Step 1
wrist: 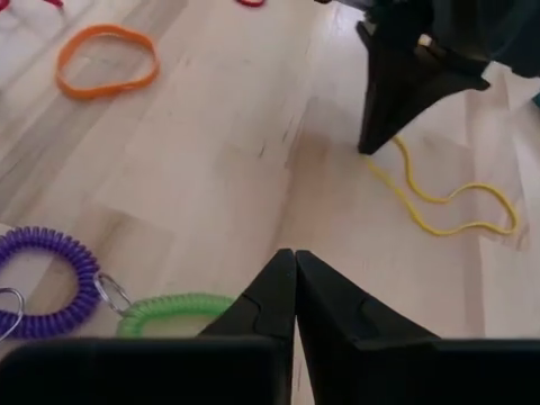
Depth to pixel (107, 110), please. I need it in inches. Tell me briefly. Estimated at 8.1 inches.
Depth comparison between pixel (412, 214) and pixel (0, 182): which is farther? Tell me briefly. Pixel (412, 214) is the farther one.
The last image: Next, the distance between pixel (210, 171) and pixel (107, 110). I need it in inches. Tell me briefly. Looks like 2.7 inches.
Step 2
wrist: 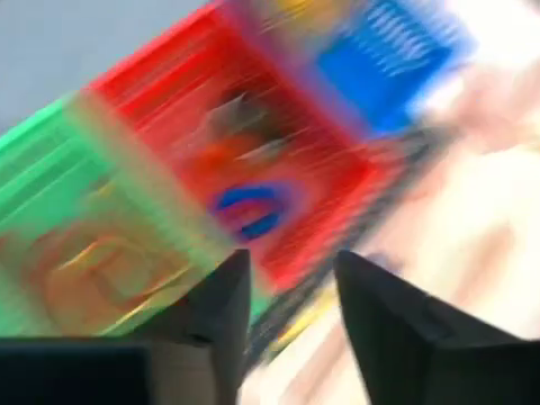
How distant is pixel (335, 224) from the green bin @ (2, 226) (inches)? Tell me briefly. Roughly 7.6 inches.
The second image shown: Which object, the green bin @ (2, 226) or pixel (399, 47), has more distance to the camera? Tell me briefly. Looks like pixel (399, 47).
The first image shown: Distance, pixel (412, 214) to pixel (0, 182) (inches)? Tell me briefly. My estimate is 9.1 inches.
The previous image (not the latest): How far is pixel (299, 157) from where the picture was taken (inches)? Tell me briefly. I'd estimate 9.2 inches.
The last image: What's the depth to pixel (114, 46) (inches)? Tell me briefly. Estimated at 15.7 inches.
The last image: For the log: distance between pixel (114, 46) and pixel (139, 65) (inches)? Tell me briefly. Approximately 9.3 inches.
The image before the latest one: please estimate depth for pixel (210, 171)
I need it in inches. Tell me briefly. 8.2 inches.
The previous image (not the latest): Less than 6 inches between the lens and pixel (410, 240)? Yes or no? no
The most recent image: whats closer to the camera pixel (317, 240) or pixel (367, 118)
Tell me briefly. Pixel (317, 240) is the nearer one.
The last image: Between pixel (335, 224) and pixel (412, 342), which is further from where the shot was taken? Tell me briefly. Pixel (335, 224).
